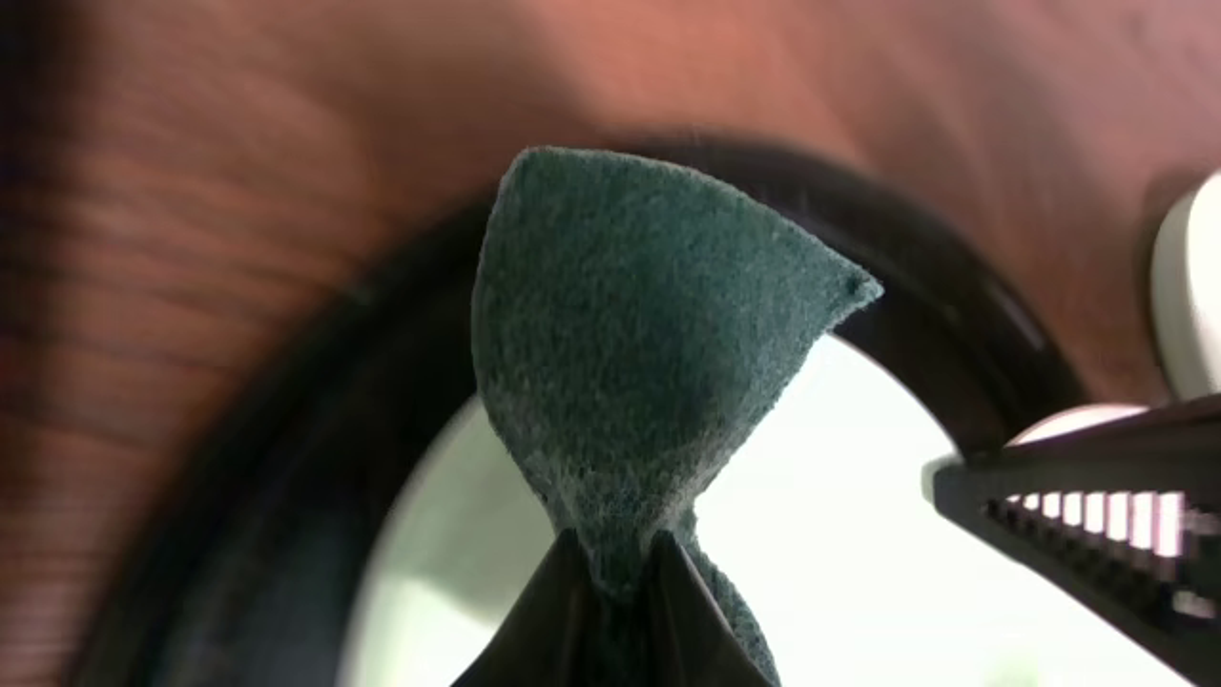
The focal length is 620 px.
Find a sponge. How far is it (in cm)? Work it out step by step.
Location: (649, 344)
Opposite edges: (595, 600), (706, 176)
Size in the image = √((706 − 595)² + (600 − 176)²) = 438 px
Physical size ≈ 6.6 cm
Depth = focal length × physical size ÷ size in the image = 620 × 6.6 ÷ 438 = 9.3 cm
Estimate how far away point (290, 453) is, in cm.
14.8
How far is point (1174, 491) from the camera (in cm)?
14.3
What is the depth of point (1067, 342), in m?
0.298
